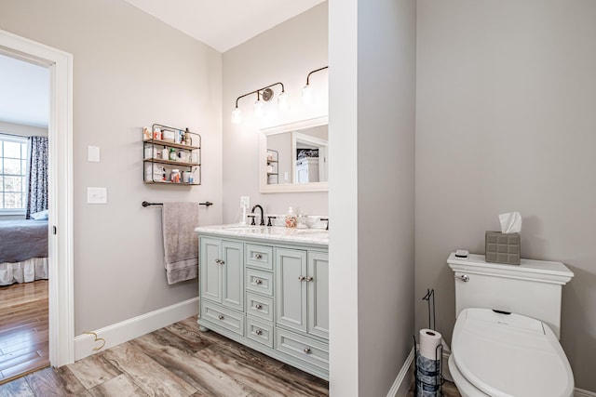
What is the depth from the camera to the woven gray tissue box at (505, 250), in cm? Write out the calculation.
Opposite edges: (484, 247), (520, 247)
Actual size across the view ≈ 18.1 cm
Size in the image = 520 − 484 = 36 px
Focal length ≈ 280 px
Depth = focal length × actual size / size in the image = 280 × 18.1 / 36 = 140.8 cm
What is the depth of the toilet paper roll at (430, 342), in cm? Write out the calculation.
Opposite edges: (430, 329), (430, 359)
Actual size across the view ≈ 16.0 cm
Size in the image = 359 − 329 = 30 px
Depth = focal length × actual size / size in the image = 280 × 16.0 / 30 = 149.3 cm
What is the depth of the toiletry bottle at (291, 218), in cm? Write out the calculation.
Opposite edges: (291, 206), (291, 227)
Actual size across the view ≈ 17.5 cm
Size in the image = 227 − 206 = 21 px
Depth = focal length × actual size / size in the image = 280 × 17.5 / 21 = 233.3 cm
